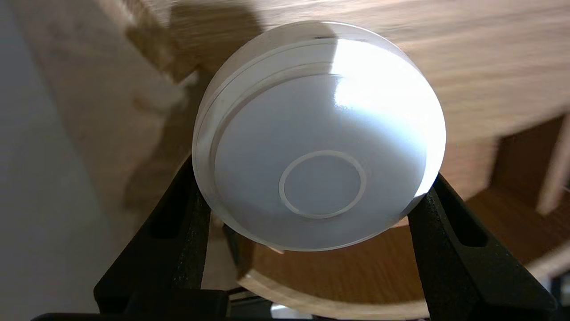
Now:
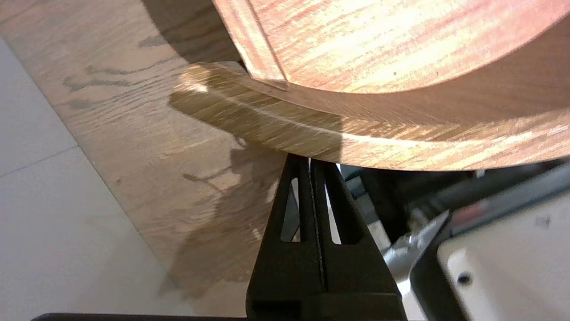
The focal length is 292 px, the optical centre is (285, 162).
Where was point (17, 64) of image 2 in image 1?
out of view
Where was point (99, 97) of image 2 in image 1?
[85, 51]
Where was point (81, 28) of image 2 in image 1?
out of view
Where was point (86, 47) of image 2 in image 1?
out of view
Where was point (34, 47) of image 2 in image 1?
out of view
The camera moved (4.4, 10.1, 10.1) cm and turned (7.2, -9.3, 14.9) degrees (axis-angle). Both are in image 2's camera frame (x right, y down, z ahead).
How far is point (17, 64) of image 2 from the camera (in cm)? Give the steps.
In image 1: out of view, so can't triangulate
Depth ≈ 66.4 cm
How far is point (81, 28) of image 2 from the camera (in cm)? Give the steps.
In image 1: out of view, so can't triangulate
Depth ≈ 65.7 cm
